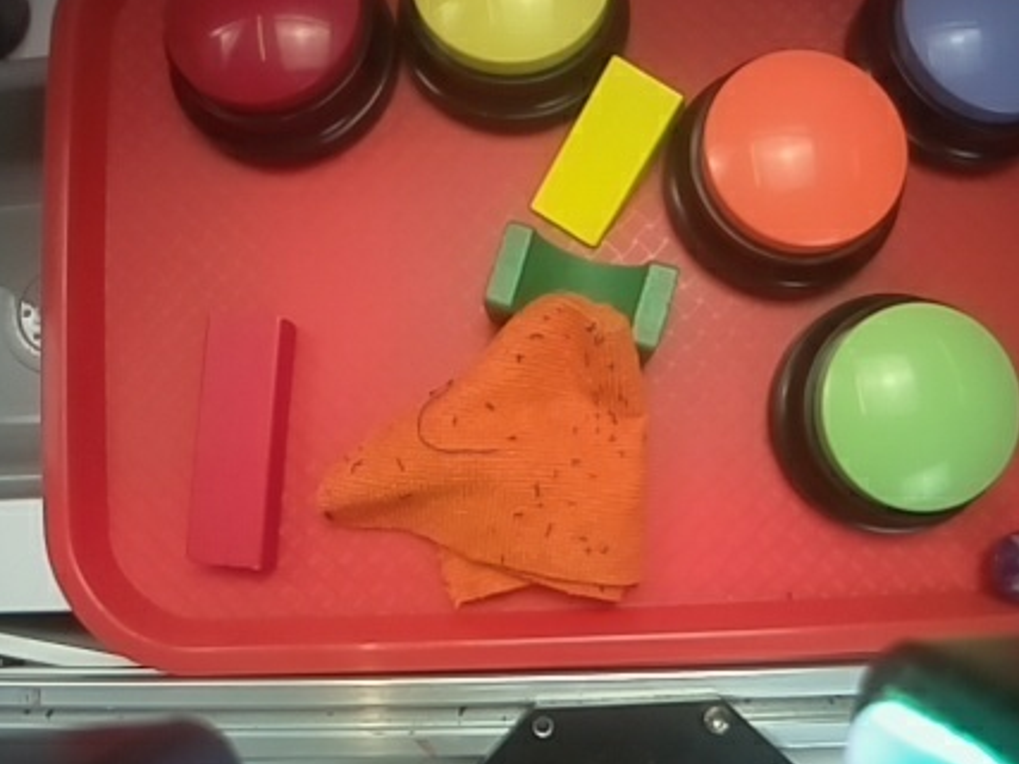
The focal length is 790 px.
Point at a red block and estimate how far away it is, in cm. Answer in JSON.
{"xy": [239, 438], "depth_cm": 27.6}
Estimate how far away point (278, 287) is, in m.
0.290
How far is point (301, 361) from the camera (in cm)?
28.9
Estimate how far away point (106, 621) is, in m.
0.275
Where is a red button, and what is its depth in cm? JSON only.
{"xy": [270, 22], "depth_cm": 26.0}
